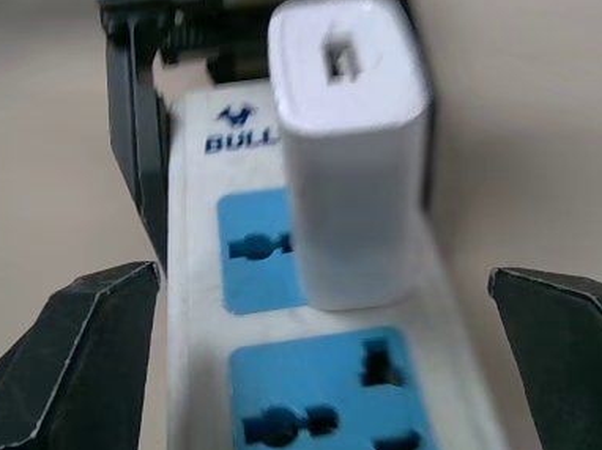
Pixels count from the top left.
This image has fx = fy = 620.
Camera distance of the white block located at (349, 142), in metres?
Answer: The camera is 0.096 metres from the white block located at (349, 142).
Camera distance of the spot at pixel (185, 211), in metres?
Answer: The camera is 0.137 metres from the spot at pixel (185, 211).
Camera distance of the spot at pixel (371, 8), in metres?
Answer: The camera is 0.112 metres from the spot at pixel (371, 8).
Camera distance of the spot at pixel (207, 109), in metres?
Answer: The camera is 0.156 metres from the spot at pixel (207, 109).
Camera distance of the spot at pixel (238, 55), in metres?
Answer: The camera is 0.186 metres from the spot at pixel (238, 55).
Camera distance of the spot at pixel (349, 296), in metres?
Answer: The camera is 0.118 metres from the spot at pixel (349, 296).
